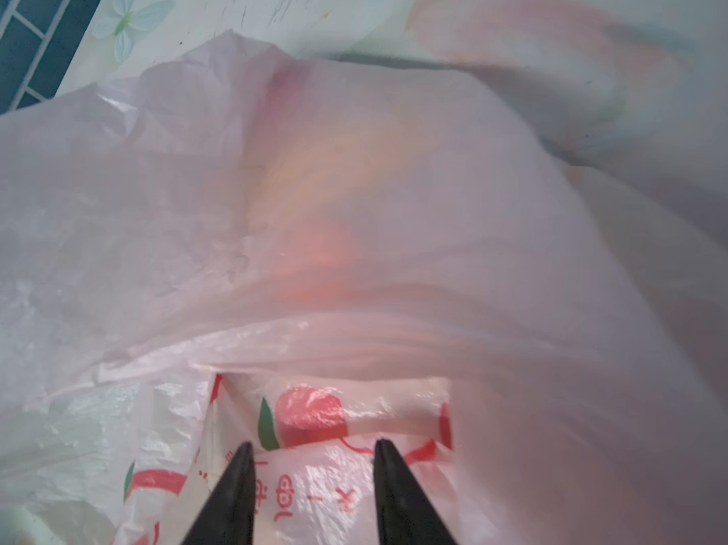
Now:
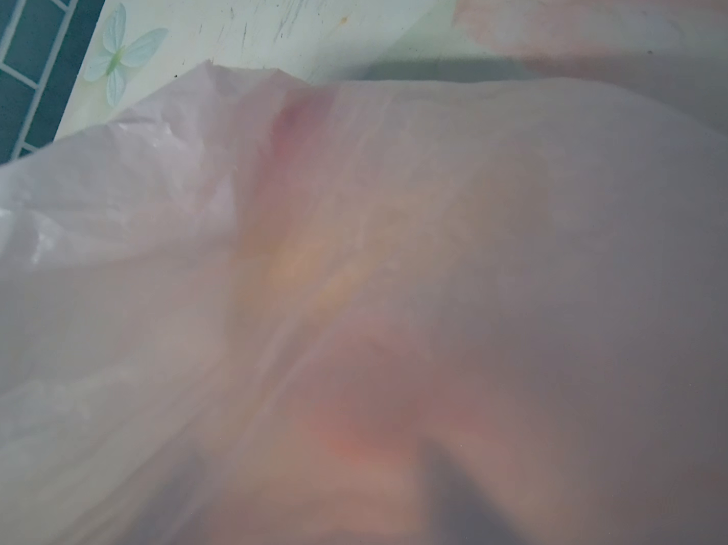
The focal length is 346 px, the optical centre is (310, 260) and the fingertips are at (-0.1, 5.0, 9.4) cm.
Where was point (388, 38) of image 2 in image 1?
[358, 33]
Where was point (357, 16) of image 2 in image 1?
[336, 13]
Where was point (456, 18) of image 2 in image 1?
[408, 26]
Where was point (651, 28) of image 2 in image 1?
[529, 51]
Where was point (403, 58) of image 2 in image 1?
[367, 51]
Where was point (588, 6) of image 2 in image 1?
[494, 29]
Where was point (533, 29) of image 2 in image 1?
[457, 41]
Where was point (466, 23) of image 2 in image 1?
[414, 30]
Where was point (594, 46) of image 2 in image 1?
[494, 57]
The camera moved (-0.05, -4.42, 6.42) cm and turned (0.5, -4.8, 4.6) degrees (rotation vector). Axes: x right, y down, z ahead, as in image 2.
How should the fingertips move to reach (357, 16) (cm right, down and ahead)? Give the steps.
In image 1: (336, 13)
Lens distortion: small, but non-square pixels can throw off triangulation
Estimated depth ≈ 23.6 cm
Right of the camera ≈ 3.3 cm
Down from the camera ≈ -15.7 cm
Offset = (right, down, depth) - fingertips = (3.3, -15.7, 23.6) - (-0.1, 5.0, 9.4) = (3.4, -20.7, 14.2) cm
Would closing now pinch that exact spot? no
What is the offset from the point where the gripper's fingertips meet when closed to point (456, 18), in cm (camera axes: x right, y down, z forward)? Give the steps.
In image 1: (408, 26)
Lens distortion: small
With the camera's turn undone = (408, 26) rotated by (-0.5, 4.8, -4.6) degrees = (420, 16)
Disparity in x = 420 - 456 = -36 px
Pixels from centre = 420 - 310 = 110 px
Depth = (focal length × move right - pixels from centre × move ahead) / disparity = (346 × (-0.05) - 110 × 6.42) / (-36) = (-17.3 - 706.2) / (-36) = -723.5 / (-36) = 20.1 cm
Right of the camera ≈ 8.5 cm
Down from the camera ≈ -13.3 cm
Offset = (right, down, depth) - fingertips = (8.5, -13.3, 20.1) - (-0.1, 5.0, 9.4) = (8.6, -18.3, 10.7) cm
Would closing now pinch that exact spot? no
